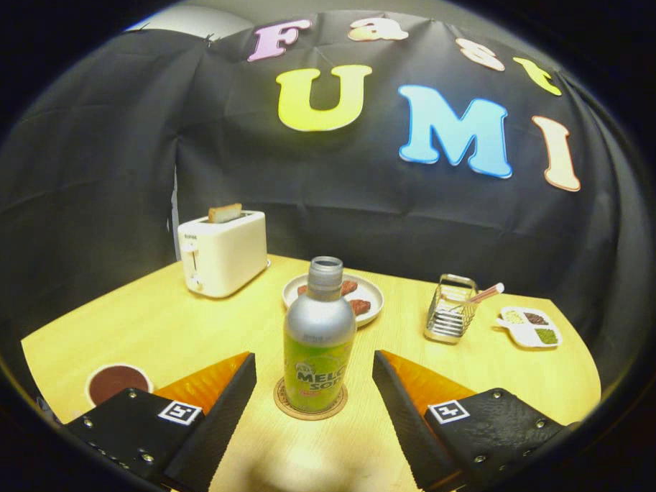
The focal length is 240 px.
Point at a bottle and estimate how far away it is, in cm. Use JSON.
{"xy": [318, 336], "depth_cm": 16.0}
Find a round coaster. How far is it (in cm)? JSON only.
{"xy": [310, 416], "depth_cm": 21.2}
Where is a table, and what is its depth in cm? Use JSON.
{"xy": [173, 327], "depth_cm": 34.8}
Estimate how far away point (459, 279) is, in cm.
37.8
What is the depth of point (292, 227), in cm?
75.4
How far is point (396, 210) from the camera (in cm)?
60.4
